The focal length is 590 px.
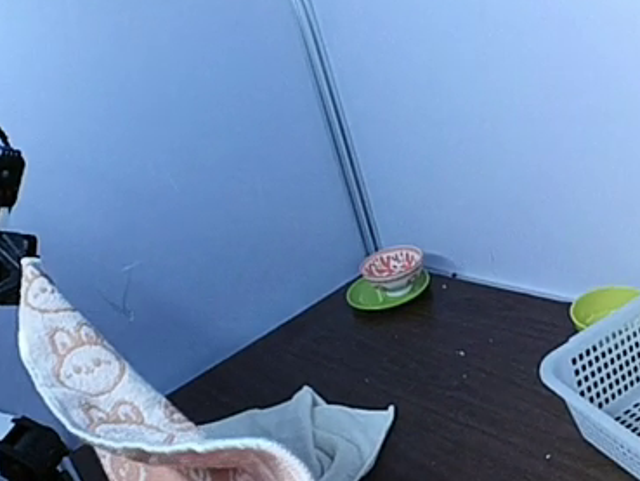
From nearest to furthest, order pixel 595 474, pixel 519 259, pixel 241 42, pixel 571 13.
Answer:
pixel 595 474 → pixel 571 13 → pixel 519 259 → pixel 241 42

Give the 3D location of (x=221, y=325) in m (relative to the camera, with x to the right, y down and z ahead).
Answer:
(-0.180, 0.154, 1.056)

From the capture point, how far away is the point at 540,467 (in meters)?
0.570

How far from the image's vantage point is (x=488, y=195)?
0.927 meters

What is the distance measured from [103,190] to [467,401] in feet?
2.080

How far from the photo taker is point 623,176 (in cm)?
71.2

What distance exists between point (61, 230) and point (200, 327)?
1.000ft

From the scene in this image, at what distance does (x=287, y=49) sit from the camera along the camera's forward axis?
107.3cm

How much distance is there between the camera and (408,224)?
112.3 cm

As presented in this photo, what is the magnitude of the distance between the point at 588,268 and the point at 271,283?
57.6 centimetres

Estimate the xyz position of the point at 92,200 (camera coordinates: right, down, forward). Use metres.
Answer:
(-0.363, -0.063, 0.892)

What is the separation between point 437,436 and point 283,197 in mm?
579

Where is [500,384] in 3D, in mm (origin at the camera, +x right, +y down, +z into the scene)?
(233, 187, 723)

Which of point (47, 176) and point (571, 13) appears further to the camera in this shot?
point (47, 176)

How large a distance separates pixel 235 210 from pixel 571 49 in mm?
629

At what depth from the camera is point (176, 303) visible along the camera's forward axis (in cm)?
99.9

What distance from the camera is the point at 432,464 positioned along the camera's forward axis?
0.631 meters

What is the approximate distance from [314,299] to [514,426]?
0.589 metres

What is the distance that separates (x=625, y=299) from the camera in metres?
0.742

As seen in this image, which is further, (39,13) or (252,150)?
(252,150)

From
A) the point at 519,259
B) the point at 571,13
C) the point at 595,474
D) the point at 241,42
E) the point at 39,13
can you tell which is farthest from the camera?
the point at 241,42

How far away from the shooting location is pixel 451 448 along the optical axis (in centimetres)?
64.5

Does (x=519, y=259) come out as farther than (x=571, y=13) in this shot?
Yes
